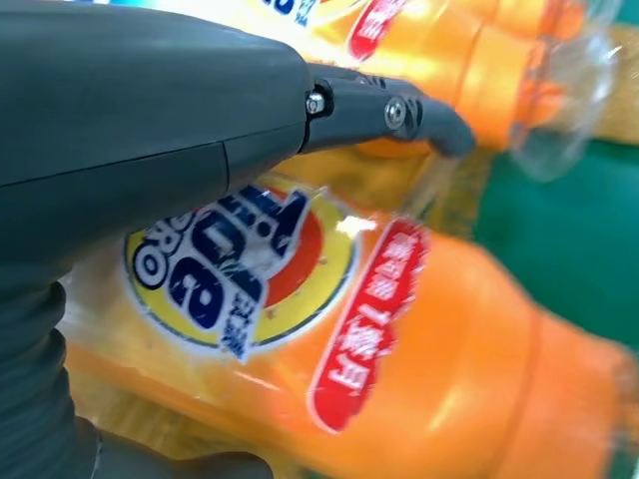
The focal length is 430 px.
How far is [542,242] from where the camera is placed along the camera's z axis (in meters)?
0.208

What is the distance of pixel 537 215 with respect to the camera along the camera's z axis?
21.8cm

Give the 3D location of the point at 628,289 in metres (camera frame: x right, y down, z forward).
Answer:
(0.144, 0.024, 0.189)

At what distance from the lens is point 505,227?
21.6 centimetres

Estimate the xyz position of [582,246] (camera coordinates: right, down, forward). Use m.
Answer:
(0.131, 0.004, 0.204)

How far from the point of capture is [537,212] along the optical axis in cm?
21.9

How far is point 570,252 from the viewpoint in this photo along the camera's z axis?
203mm

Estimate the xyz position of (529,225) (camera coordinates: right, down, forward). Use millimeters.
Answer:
(109, -8, 216)

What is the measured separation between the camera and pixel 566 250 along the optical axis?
204mm

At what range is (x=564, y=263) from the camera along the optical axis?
200 millimetres

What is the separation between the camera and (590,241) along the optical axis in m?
0.206

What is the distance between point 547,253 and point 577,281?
0.019 metres

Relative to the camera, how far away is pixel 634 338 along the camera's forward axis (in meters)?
0.175
